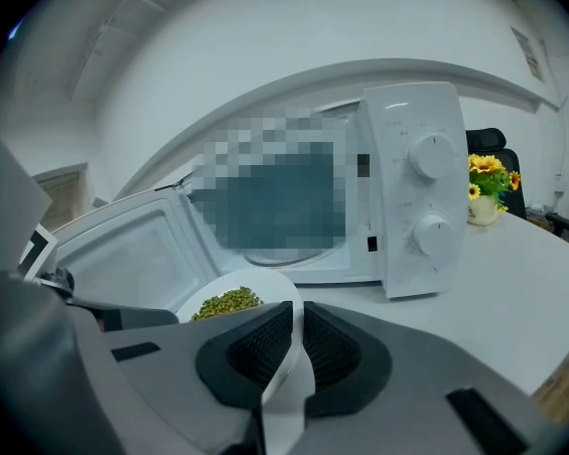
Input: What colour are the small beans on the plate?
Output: The beans are green.
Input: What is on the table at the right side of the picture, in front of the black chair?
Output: It is a pot of flowers.
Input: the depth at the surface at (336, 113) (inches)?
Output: ~5.4 inches
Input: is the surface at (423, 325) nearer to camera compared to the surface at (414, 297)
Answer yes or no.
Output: Yes
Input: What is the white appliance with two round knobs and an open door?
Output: It is a microwave oven.
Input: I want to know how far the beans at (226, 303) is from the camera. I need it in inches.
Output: ~5.8 inches
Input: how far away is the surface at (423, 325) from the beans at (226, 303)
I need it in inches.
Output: ~8.8 inches
